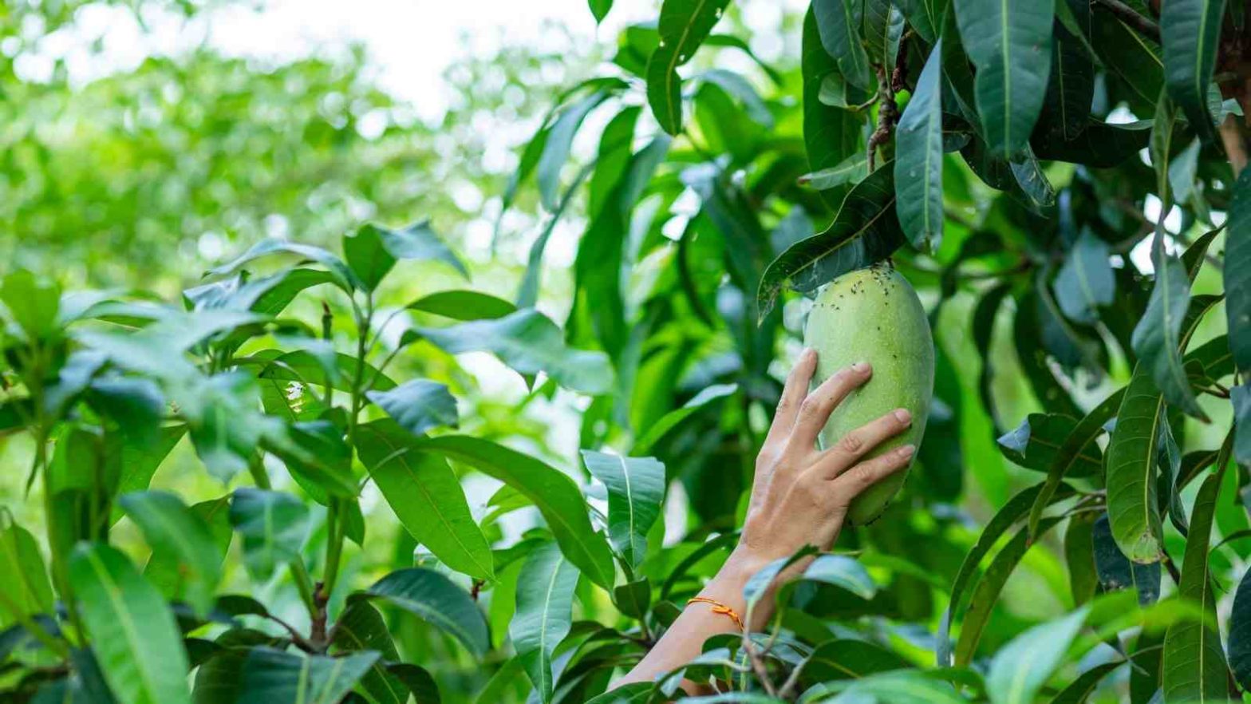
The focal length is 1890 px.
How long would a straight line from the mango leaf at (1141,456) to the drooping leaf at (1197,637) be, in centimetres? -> approx. 12.4 centimetres
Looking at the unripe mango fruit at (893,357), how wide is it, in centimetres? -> approx. 7.5 centimetres
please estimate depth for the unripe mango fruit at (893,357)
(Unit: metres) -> approx. 1.228 metres
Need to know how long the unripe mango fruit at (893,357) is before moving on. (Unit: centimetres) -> approx. 15.9 centimetres
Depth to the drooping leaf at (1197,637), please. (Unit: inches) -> approx. 48.2 inches
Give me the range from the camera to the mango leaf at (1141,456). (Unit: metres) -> approx. 1.212 metres
